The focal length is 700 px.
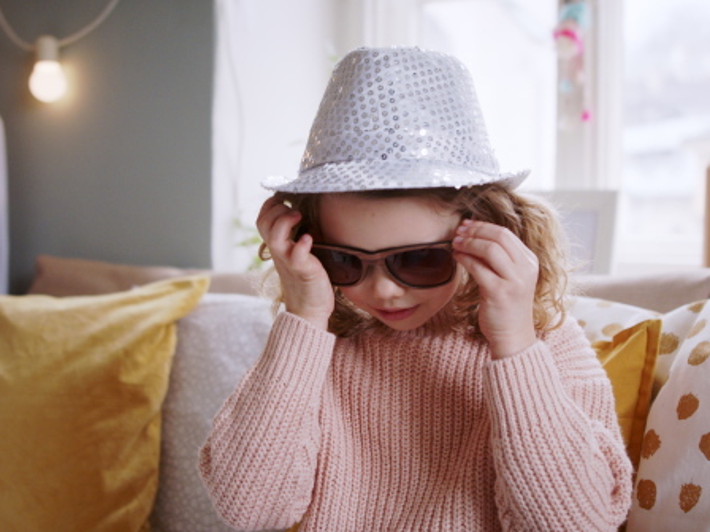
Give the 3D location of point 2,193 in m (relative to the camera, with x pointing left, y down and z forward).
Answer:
(1.07, -0.22, 2.13)

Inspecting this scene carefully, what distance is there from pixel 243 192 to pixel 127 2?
0.68 meters

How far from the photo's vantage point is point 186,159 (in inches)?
82.3

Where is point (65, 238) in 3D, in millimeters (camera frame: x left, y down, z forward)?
(951, -91, 2298)

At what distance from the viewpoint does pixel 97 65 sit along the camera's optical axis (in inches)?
86.4

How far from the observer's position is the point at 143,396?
1319mm

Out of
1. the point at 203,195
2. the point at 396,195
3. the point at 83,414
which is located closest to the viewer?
the point at 396,195

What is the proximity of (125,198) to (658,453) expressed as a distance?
178 centimetres

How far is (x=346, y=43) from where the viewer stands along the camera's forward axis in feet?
8.18

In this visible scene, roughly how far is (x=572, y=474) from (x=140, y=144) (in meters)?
1.78

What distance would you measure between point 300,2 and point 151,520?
1709mm

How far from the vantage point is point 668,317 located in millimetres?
1050

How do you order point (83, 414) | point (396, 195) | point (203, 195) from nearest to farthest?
1. point (396, 195)
2. point (83, 414)
3. point (203, 195)

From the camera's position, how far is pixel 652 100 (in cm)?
218

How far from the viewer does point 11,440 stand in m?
1.30

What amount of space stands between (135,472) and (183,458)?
9cm

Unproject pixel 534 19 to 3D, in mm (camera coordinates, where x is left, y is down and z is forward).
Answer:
(-602, -825, 2318)

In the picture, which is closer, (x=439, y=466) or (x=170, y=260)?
(x=439, y=466)

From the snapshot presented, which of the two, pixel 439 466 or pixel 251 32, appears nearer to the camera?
pixel 439 466

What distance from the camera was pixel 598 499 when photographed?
0.76m

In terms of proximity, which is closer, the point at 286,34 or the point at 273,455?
the point at 273,455

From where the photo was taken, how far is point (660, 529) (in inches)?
32.2

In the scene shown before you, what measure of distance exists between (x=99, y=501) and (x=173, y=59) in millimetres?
1333
